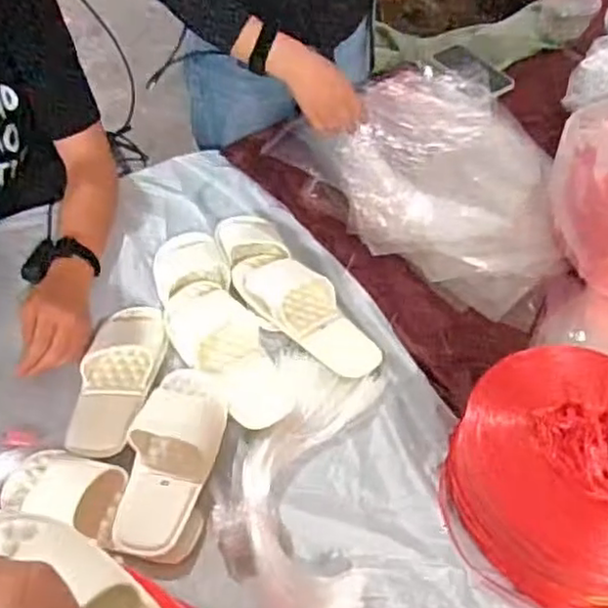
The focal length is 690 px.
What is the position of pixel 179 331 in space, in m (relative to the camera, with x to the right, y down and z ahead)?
(-0.168, 0.039, 0.932)

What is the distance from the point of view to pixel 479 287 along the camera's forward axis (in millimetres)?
979

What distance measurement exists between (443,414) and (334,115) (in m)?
0.442

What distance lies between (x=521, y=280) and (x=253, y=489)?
49.2 cm

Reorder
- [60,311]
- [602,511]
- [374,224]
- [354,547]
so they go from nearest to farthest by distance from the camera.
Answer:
[602,511] → [354,547] → [60,311] → [374,224]

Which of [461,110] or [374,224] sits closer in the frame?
[374,224]

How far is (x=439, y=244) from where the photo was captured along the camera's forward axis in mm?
1007

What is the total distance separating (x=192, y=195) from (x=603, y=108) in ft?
2.132

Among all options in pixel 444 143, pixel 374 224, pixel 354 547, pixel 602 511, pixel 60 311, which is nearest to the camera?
pixel 602 511

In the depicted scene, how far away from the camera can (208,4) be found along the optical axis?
104.6cm

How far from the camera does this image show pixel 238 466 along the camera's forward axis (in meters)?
0.824

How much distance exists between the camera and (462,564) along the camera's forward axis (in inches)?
29.58

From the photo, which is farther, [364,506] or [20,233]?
[20,233]

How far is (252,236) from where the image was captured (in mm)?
1049

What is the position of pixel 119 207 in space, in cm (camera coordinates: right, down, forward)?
(-29.9, -15.5, 114.1)

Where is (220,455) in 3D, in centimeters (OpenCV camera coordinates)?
(-10.1, 18.4, 82.9)

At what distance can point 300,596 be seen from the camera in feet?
2.259

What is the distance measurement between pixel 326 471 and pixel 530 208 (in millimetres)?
540

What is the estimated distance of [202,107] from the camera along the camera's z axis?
1.206 meters

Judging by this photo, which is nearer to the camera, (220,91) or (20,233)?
(20,233)

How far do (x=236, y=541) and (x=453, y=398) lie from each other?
0.332 m

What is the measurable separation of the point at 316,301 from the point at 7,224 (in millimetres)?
509

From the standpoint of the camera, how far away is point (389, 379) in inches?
35.82
